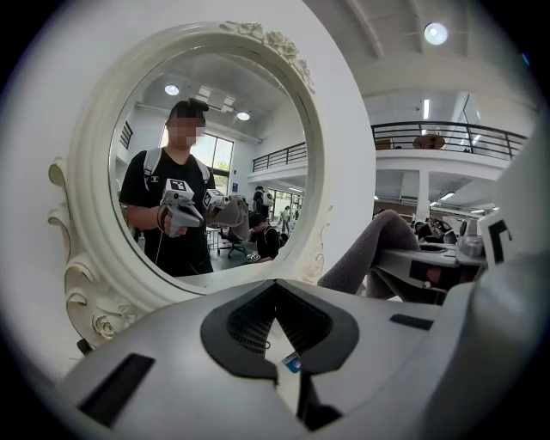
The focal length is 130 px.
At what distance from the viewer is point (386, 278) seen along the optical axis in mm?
122

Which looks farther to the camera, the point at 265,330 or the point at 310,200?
the point at 310,200

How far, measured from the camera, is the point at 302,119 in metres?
0.34

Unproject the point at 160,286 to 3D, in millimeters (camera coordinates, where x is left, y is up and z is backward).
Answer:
(169, -101, -143)

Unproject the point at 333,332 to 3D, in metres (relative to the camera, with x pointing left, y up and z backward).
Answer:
(-0.026, -0.050, -0.044)

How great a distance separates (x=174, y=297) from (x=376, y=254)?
0.968 ft

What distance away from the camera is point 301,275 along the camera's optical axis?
14.61 inches

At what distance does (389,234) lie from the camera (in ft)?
0.41

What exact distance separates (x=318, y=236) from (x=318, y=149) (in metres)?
0.27

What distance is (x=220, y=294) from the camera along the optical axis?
0.08 meters

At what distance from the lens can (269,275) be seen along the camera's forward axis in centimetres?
31.7

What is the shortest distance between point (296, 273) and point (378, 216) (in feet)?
0.87

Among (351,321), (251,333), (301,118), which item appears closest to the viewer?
(351,321)

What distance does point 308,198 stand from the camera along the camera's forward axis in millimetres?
386

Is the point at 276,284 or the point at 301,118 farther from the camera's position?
the point at 301,118

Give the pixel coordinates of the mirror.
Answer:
(215, 138)

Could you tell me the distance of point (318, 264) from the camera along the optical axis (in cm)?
42.7

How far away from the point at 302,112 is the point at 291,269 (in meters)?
0.46
